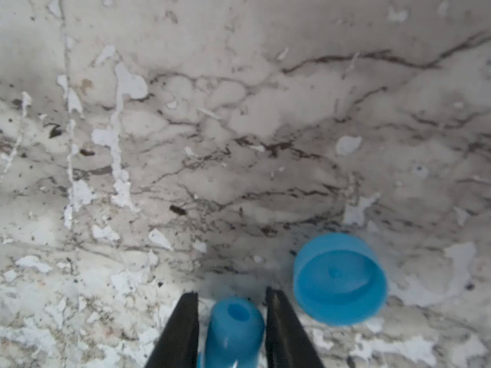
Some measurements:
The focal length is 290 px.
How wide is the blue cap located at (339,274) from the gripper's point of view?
2.6 cm
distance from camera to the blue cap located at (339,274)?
9.1 cm
